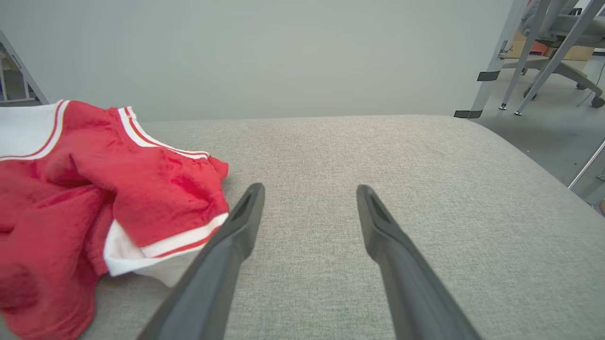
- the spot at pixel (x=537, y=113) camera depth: 134.4 cm
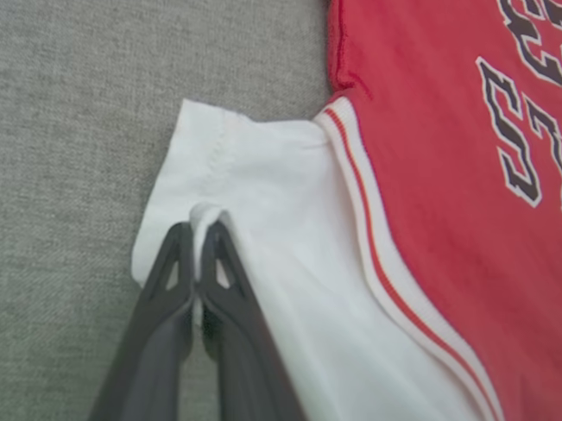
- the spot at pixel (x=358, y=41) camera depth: 17.4 cm
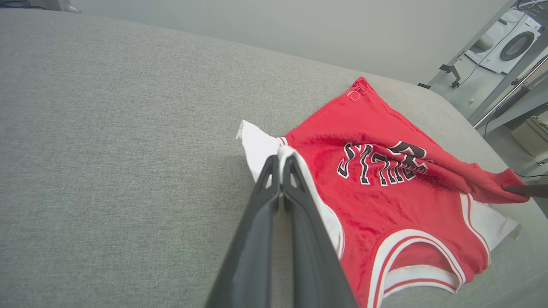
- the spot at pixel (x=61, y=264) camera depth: 14.2 cm
